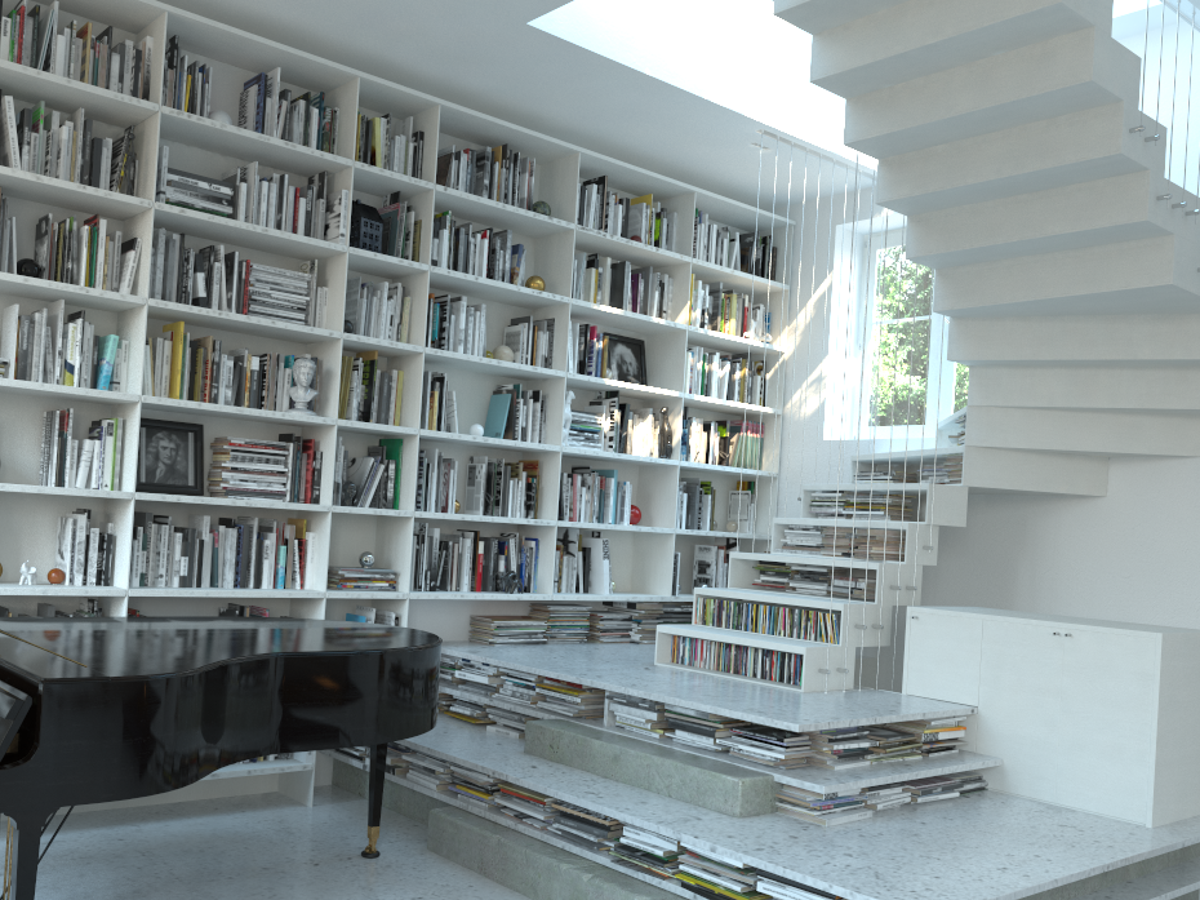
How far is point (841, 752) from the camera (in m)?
4.05
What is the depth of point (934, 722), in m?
4.40
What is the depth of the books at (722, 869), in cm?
343.1
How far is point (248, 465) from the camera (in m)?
4.82
